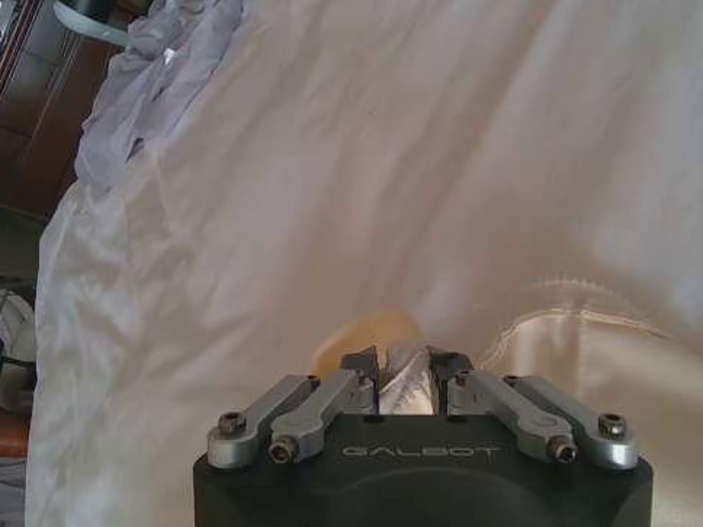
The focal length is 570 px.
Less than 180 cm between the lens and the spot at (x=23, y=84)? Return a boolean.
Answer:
False
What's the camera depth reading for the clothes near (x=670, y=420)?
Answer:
About 19.2 cm.
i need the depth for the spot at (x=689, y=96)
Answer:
About 22.6 cm.
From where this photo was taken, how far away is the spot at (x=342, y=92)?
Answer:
About 46.9 cm.
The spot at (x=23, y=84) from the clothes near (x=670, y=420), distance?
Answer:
About 297.5 cm.
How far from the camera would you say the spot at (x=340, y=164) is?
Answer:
About 44.6 cm.
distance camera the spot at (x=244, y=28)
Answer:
About 77.9 cm.
